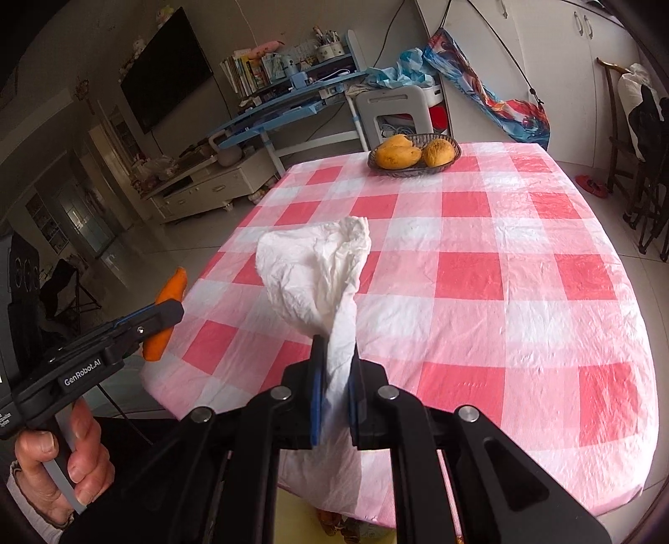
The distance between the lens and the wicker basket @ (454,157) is 30.0 cm.
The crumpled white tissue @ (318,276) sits 12.9 cm from the camera.
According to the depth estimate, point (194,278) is 123.5 cm from the camera.
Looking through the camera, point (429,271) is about 20.6 cm away.
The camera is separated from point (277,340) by 20.8 cm.
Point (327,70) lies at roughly 100.1 cm from the camera.
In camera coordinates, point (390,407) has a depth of 7.1 cm.
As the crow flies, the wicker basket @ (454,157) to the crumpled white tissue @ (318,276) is 29.7 cm.
